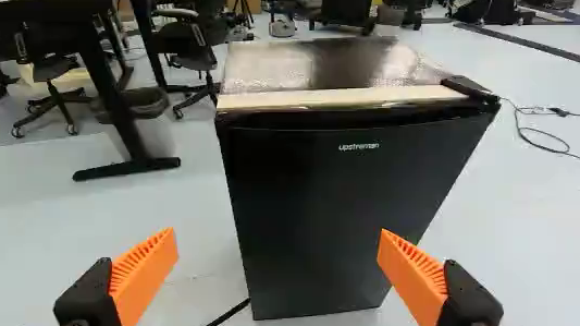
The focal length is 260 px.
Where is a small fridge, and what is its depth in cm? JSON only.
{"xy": [347, 143], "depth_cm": 43.7}
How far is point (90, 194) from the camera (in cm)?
135.4
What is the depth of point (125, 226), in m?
1.202
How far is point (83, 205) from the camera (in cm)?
129.5
